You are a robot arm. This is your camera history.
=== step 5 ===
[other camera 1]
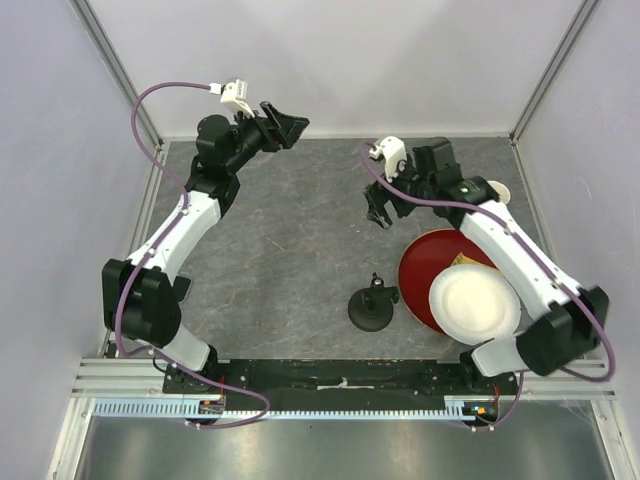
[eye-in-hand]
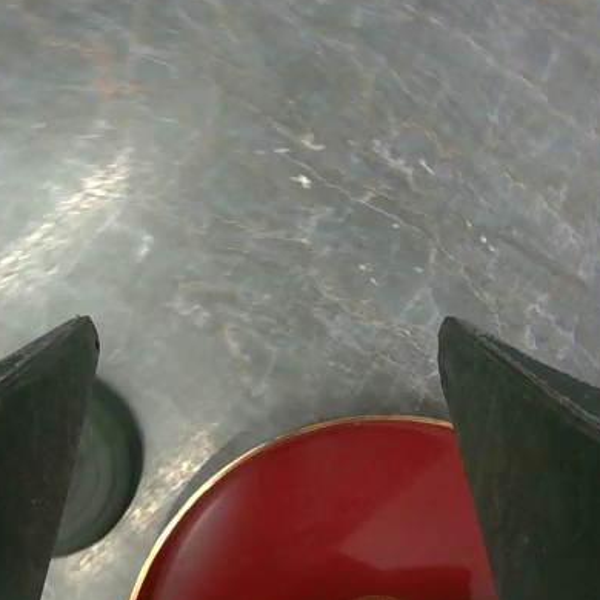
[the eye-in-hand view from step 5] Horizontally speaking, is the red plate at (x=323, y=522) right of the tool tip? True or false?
True
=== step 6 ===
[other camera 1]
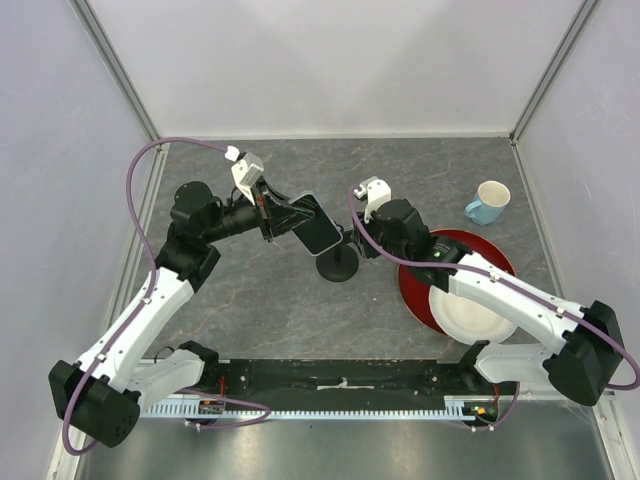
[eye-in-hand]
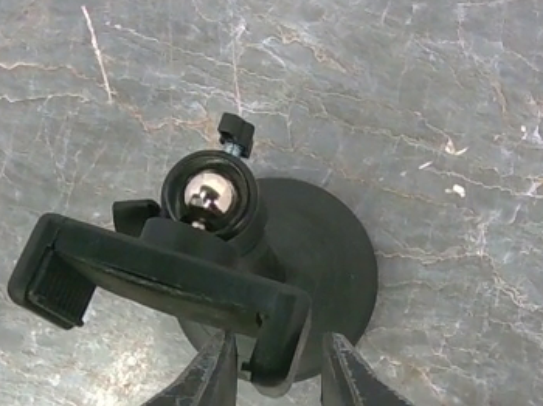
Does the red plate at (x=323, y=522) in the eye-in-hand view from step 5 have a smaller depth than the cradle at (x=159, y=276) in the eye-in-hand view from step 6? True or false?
False
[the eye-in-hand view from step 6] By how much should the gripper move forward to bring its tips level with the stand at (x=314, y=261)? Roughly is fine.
Approximately 13 cm
